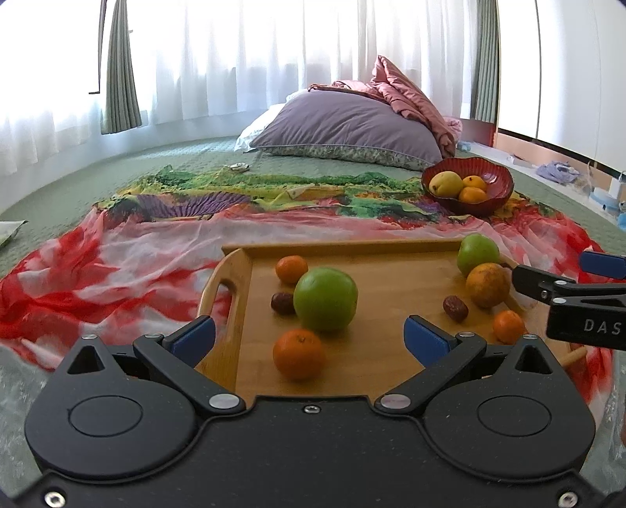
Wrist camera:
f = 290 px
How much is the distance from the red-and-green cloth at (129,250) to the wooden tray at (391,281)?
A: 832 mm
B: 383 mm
B
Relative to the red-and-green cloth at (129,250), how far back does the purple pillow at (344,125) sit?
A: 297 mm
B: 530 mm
B
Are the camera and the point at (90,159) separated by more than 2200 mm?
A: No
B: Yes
A
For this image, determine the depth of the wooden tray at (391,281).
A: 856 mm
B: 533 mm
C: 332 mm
C
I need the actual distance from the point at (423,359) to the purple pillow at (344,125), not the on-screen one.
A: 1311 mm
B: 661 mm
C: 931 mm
C
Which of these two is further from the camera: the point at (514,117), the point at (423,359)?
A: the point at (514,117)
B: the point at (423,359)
A
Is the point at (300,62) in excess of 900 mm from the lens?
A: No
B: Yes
B
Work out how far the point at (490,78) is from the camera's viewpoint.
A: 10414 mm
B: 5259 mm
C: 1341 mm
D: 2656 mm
C
